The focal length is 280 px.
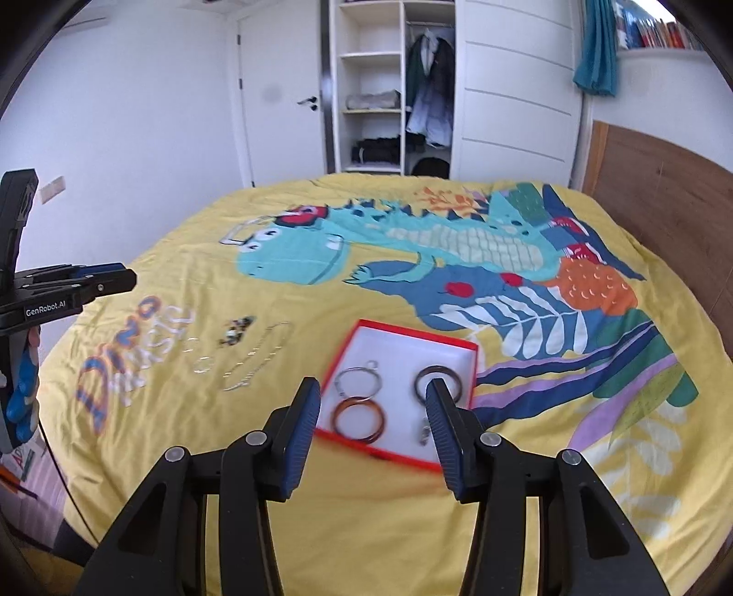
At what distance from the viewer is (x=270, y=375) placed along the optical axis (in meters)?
0.44

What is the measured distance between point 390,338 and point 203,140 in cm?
228.7

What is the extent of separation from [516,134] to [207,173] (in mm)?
2230

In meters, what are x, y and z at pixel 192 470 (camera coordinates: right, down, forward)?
(-0.050, 0.044, 0.057)

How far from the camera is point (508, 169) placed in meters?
1.31

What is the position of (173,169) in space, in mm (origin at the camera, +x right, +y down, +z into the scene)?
(-1429, -1021, 1451)

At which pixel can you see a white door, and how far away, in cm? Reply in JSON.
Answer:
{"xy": [274, 100], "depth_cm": 166.3}

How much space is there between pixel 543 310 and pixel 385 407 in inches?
15.22

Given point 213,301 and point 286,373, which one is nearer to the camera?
point 286,373

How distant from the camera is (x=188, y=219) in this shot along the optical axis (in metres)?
1.09

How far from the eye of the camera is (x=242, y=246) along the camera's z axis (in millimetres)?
769

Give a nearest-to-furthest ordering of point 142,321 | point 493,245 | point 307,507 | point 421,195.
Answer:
point 307,507
point 142,321
point 493,245
point 421,195

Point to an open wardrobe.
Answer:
[389, 91]

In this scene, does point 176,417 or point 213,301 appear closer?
point 176,417

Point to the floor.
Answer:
(31, 481)

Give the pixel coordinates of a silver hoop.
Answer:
(359, 382)

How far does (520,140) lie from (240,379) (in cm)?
166.1

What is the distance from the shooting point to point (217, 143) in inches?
70.84

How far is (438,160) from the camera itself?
1.79 meters

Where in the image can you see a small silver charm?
[424,433]

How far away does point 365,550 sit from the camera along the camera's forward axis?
23.8 cm

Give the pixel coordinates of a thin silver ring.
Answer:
[204,363]

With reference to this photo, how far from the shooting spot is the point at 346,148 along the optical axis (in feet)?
5.05
